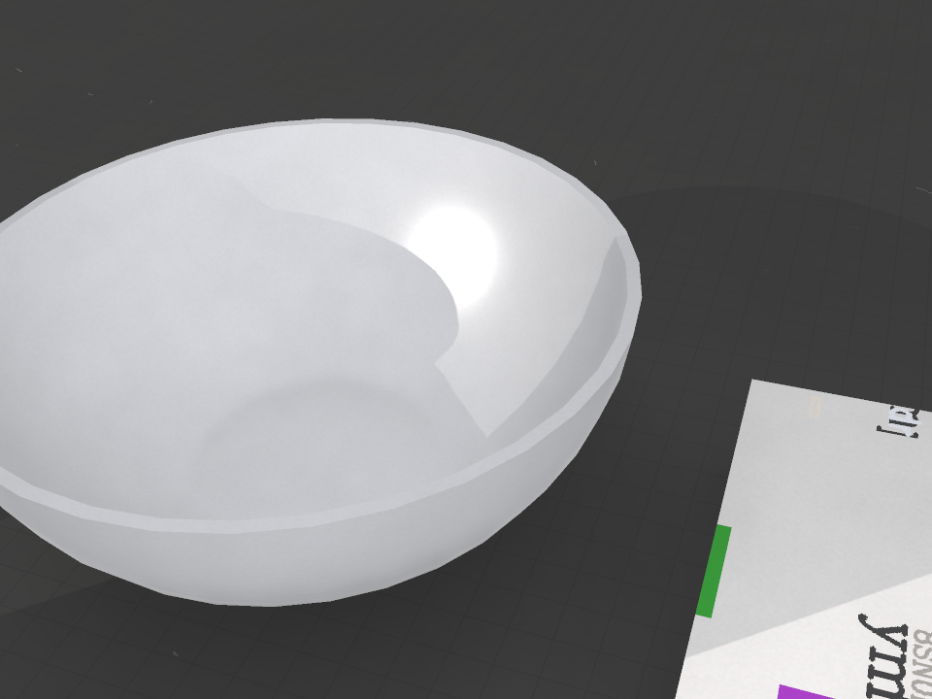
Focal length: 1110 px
the bowl at (303, 354) depth (from camera)	31.3 centimeters.
true distance the bowl at (303, 354) to point (313, 76)	20.7 centimeters.
viewer distance to point (76, 499)	25.1 centimeters.
point (313, 76) depth from viewpoint	48.1 centimeters.
measured depth of point (547, 230)	28.7 centimeters.
point (112, 297) depth from viewpoint	29.5 centimeters.
Distance (point (112, 297), point (547, 230))	11.7 centimeters.
Euclidean distance point (197, 351) to point (170, 431)	2.7 centimeters.
